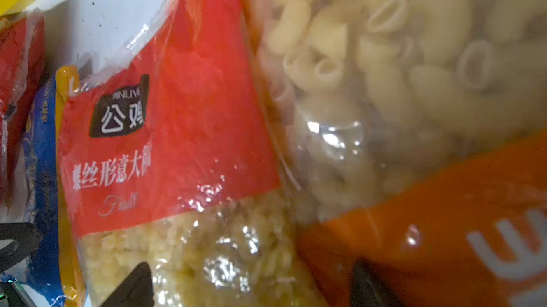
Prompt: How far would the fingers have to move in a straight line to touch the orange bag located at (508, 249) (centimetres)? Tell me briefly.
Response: 7.0cm.

